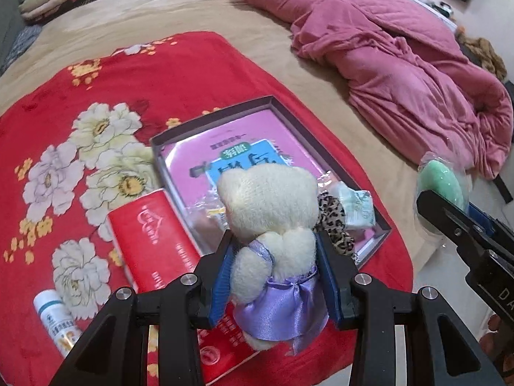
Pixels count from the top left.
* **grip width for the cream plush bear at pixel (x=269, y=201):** 3.9 cm
